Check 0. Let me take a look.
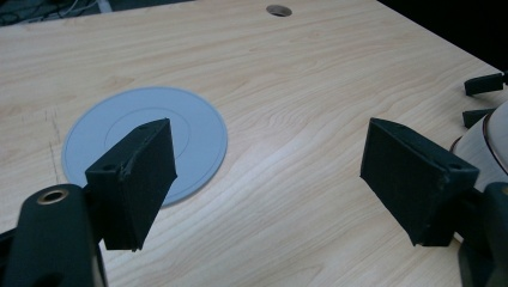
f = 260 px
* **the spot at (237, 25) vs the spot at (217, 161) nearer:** spot at (217, 161)
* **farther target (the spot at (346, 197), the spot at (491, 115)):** spot at (346, 197)
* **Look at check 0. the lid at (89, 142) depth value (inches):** 10
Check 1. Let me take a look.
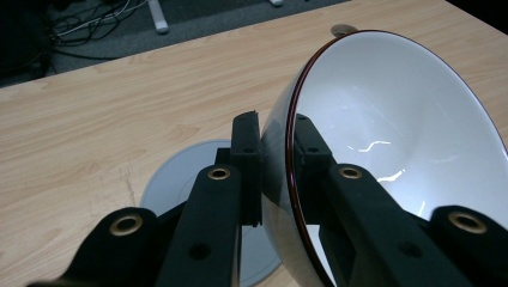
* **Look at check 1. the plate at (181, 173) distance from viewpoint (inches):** 11
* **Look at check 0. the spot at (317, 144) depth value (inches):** 12
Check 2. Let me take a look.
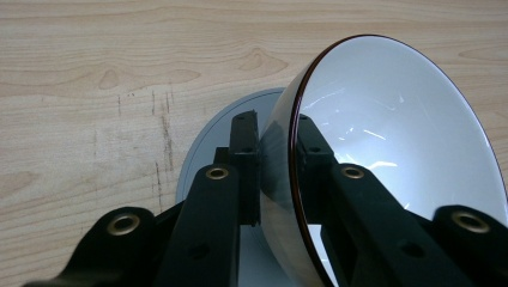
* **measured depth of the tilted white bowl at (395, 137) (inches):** 7
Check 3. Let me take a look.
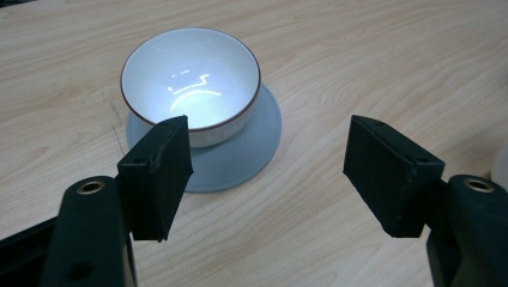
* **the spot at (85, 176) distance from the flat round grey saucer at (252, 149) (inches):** 6
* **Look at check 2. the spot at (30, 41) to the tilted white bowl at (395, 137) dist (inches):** 10
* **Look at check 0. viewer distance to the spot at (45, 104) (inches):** 11
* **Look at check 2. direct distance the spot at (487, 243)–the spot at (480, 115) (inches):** 9
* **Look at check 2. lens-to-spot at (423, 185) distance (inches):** 7
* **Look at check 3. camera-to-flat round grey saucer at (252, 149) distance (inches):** 10
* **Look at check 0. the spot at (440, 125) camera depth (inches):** 13
